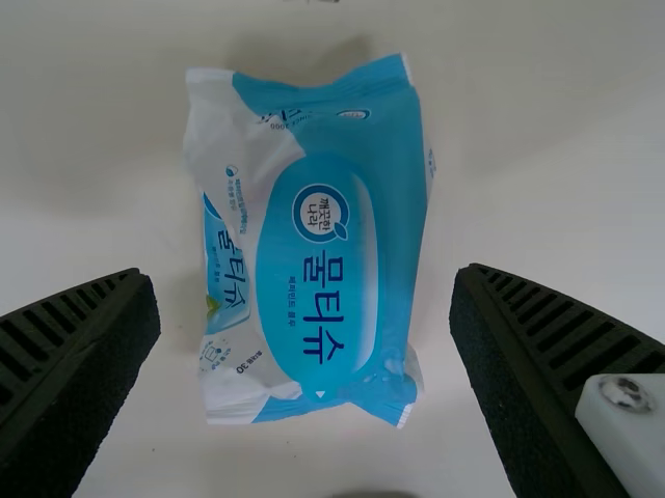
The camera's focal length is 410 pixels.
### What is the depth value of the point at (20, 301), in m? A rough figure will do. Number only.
0.18

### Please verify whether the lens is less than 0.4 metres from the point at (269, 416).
yes

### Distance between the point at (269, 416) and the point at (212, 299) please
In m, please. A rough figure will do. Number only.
0.05

